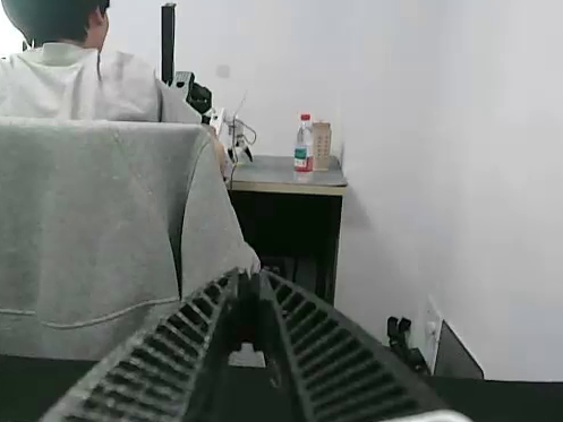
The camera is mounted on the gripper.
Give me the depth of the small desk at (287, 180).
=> 1.90 meters.
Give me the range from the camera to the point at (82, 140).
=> 0.70 meters.
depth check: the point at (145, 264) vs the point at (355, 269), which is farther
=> The point at (355, 269).
